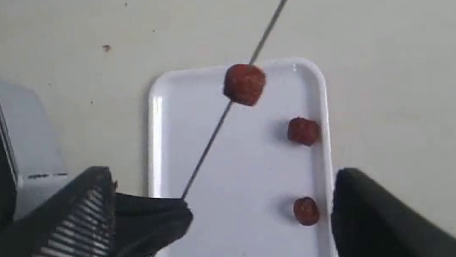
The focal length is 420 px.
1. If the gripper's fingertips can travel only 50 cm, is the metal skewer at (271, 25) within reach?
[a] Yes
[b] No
a
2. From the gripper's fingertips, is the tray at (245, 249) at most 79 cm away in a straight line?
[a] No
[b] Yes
b
